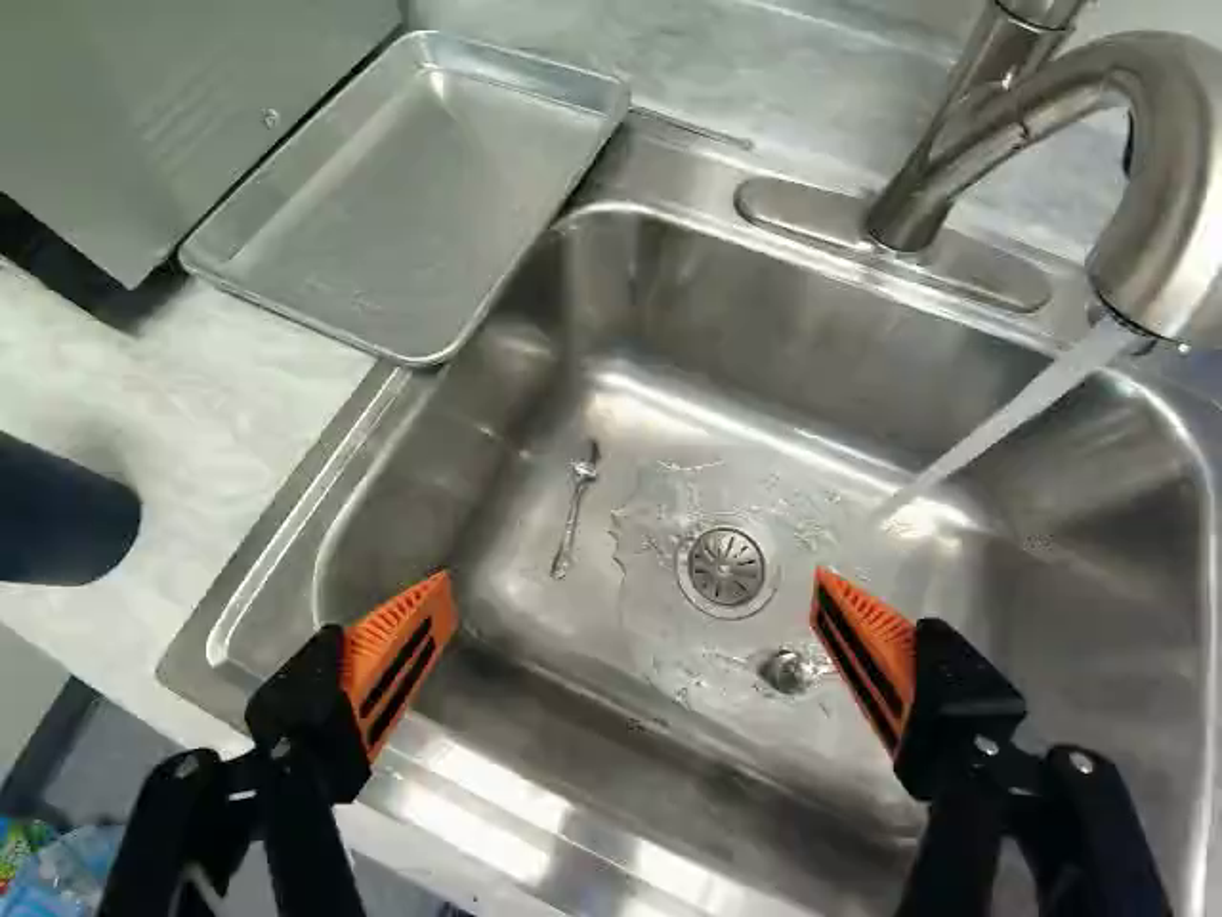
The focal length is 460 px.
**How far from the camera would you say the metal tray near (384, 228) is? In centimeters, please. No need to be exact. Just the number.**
37

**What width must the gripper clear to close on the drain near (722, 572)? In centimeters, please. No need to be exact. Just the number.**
10

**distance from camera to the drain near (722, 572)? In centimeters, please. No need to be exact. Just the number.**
50

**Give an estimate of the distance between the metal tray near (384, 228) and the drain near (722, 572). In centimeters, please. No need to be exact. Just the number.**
45

